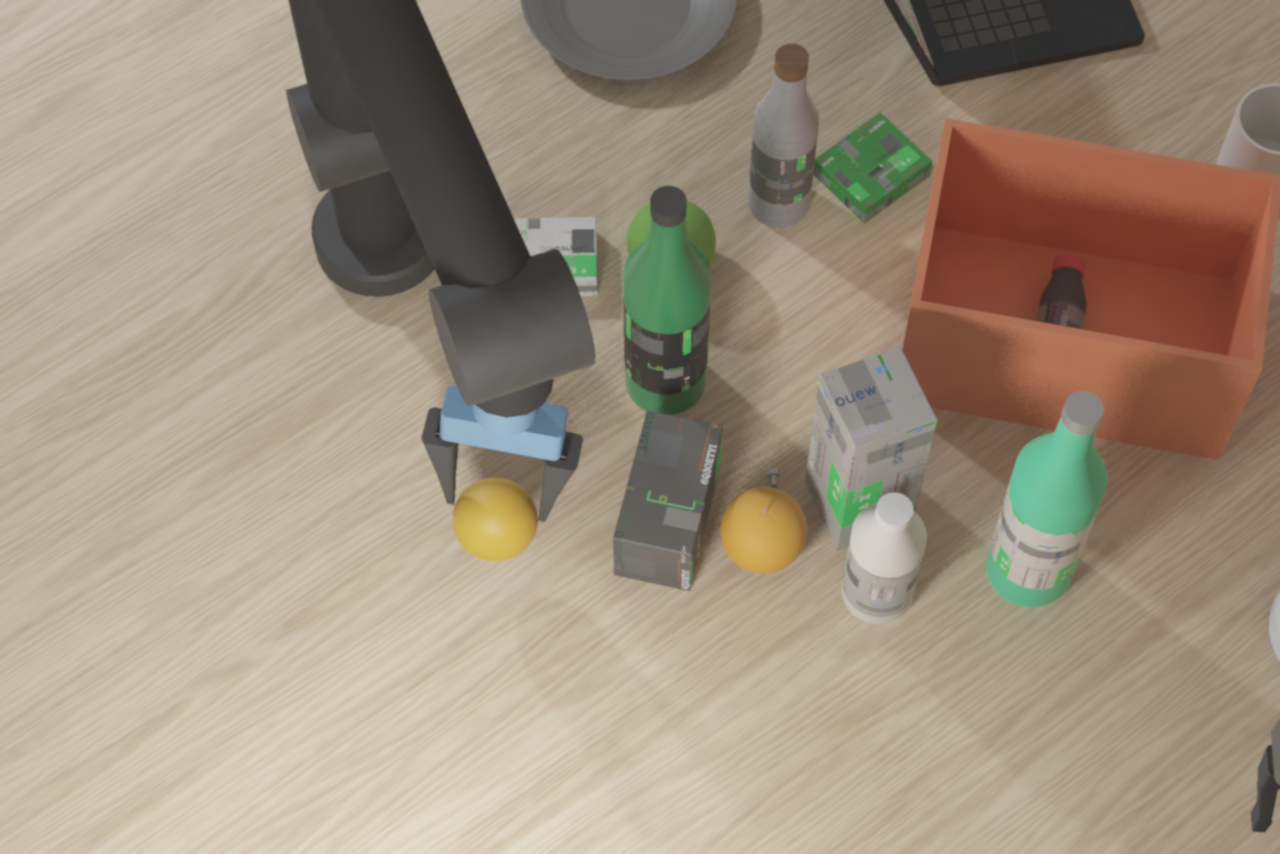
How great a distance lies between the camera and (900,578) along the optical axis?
2.017 meters

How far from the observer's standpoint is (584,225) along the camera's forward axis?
2.260m

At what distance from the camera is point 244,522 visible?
2.147m

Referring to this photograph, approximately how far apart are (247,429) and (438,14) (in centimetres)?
49.6

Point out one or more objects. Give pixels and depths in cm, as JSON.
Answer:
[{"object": "box", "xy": [867, 439], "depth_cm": 195.8}]

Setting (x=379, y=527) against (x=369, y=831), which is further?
(x=379, y=527)

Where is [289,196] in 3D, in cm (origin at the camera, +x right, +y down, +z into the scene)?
(-33.8, -22.2, 230.8)

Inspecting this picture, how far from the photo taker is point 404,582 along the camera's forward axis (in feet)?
6.952

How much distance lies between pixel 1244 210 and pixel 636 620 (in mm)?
661

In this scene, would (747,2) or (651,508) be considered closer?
(651,508)

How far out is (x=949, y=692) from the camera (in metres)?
2.070

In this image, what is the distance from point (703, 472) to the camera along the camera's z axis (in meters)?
2.082

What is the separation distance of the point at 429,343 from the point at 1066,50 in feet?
2.295

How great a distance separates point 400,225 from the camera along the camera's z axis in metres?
2.210

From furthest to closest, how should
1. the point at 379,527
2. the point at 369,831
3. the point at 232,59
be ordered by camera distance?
the point at 232,59, the point at 379,527, the point at 369,831

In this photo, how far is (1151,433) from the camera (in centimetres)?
215.7

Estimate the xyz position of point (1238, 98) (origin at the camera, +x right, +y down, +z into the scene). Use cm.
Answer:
(59.0, -32.4, 235.9)

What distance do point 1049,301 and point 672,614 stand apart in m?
0.458
